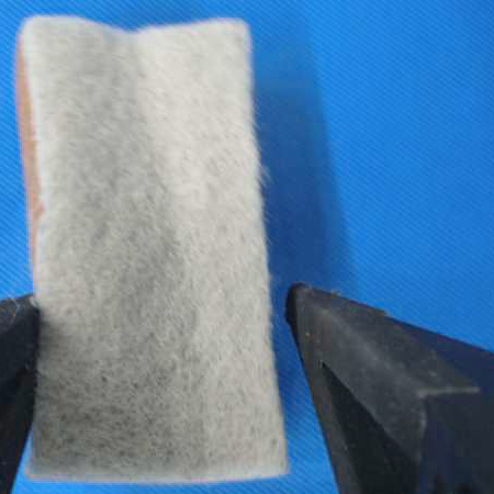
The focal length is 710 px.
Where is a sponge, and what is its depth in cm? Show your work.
Position in the image: (158, 390)
Edge pixels: (146, 29), (158, 481)
Apparent span = √((158 − 146)² + (481 − 29)²) = 452 px
Real span ≈ 10.2 cm
Depth = focal length × real span / apparent span = 710 × 10.2 / 452 = 16.0 cm
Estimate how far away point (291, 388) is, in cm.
19.4
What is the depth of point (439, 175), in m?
0.202
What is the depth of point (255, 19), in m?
0.206
